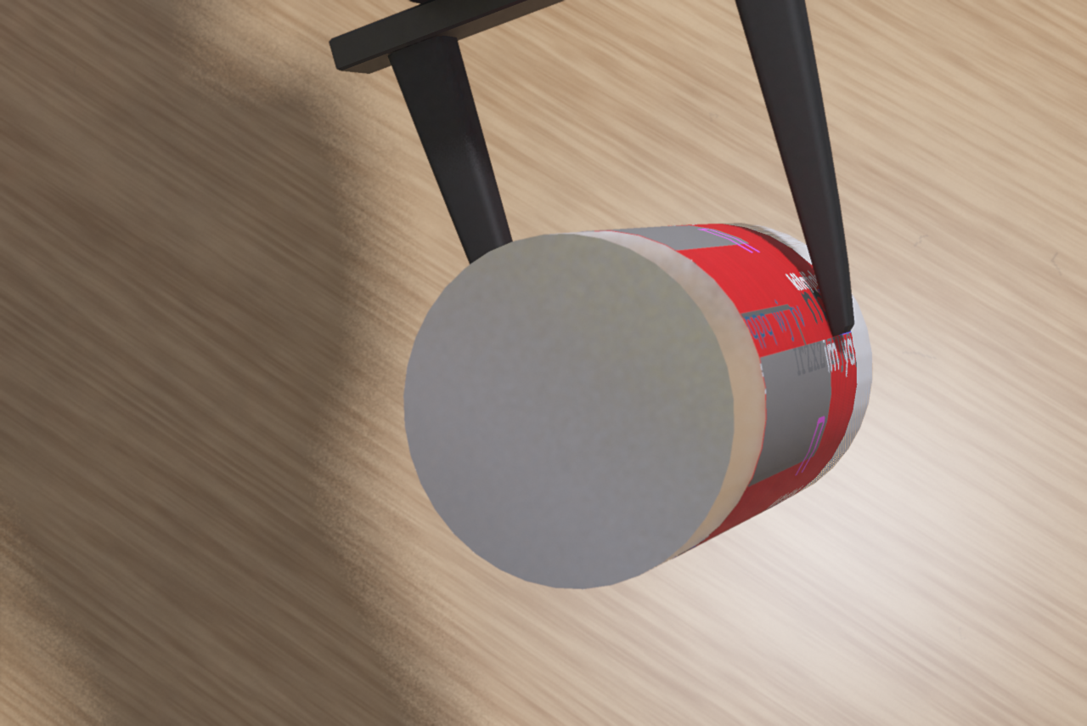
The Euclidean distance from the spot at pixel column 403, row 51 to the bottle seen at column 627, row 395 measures 9.6 centimeters.
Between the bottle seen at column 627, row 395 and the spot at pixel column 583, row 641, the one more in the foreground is the bottle seen at column 627, row 395.
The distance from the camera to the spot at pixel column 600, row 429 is 28.6 centimeters.
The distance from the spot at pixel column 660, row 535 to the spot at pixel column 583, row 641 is 28.3 centimeters.
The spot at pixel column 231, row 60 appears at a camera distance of 63.6 centimeters.
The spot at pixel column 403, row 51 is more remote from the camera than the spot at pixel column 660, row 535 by 6.8 centimeters.
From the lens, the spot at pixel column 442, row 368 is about 29.5 centimeters away.
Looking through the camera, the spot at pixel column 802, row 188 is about 32.8 centimeters away.
